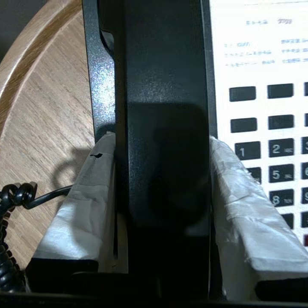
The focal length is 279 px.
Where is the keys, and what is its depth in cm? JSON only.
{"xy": [289, 171], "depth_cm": 16.3}
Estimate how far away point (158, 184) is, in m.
0.093
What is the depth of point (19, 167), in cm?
19.9
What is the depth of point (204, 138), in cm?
9.5
